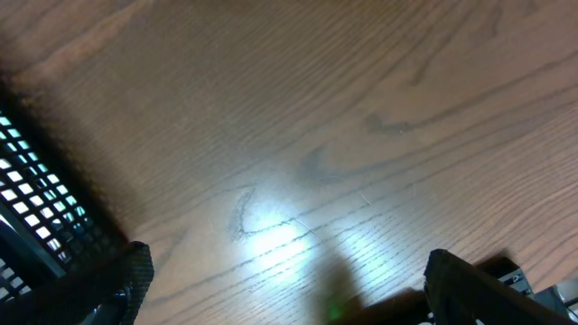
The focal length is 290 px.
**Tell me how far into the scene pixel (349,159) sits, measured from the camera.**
28.4 cm

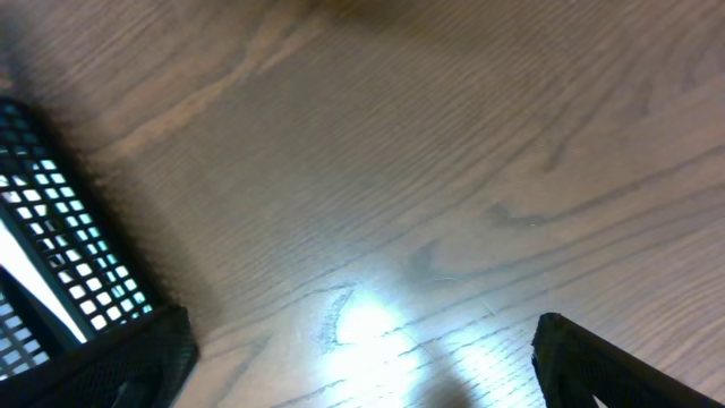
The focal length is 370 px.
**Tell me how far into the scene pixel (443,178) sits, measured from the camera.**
28.4 cm

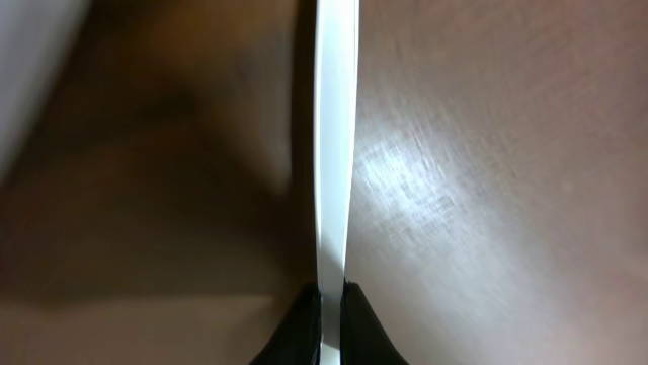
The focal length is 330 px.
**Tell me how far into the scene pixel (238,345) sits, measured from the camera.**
10.5 cm

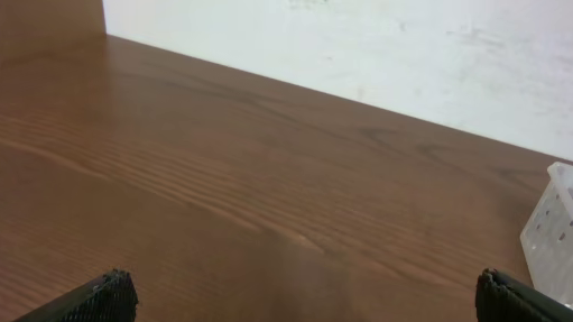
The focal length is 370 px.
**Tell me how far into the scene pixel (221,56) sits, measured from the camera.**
65.0 cm

